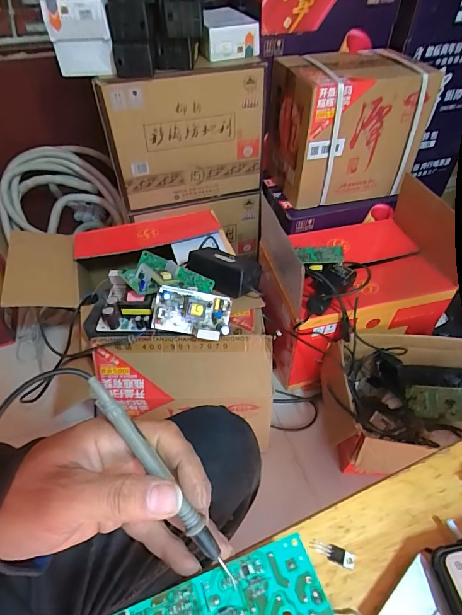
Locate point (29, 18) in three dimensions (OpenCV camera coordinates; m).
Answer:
(-0.520, -0.747, 0.973)

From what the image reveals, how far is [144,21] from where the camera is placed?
2.354 ft

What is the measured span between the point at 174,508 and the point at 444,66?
3.984 ft

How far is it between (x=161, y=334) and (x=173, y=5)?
0.623m

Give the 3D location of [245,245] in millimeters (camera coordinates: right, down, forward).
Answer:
(46, -196, 1181)

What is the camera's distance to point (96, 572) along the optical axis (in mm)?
328

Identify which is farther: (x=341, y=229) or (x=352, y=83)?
(x=341, y=229)

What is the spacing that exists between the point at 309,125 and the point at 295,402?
65.2 centimetres

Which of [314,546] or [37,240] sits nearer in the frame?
[314,546]

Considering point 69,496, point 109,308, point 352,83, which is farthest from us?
point 352,83

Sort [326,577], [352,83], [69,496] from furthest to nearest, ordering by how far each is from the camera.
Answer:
[352,83]
[326,577]
[69,496]

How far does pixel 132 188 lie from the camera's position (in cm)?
94.4

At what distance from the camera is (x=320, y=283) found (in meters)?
0.838

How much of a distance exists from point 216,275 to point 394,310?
405 millimetres

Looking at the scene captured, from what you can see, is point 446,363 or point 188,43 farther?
point 446,363

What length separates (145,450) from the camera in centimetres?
22.1

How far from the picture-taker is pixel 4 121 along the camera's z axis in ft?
3.720

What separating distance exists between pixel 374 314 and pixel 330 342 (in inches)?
4.43

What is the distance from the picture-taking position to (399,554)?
10.38 inches

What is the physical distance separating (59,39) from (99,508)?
2.784 ft

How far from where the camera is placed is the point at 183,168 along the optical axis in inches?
37.51

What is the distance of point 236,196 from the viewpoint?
105.8 centimetres

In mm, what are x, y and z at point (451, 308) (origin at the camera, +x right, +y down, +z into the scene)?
(634, 3, 1073)
